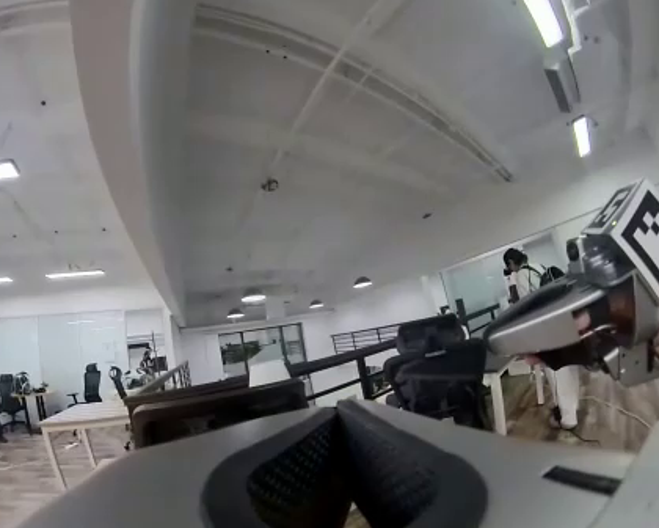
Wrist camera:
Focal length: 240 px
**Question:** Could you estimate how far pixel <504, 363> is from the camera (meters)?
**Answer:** 1.223 meters

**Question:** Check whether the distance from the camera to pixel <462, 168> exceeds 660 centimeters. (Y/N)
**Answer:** N

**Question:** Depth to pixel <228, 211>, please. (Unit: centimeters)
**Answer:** 349.8 centimeters

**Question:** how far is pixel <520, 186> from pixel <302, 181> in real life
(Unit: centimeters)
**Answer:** 416.7 centimeters

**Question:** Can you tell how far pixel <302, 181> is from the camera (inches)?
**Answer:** 130.5 inches

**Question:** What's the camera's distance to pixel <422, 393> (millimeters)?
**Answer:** 1013 millimeters

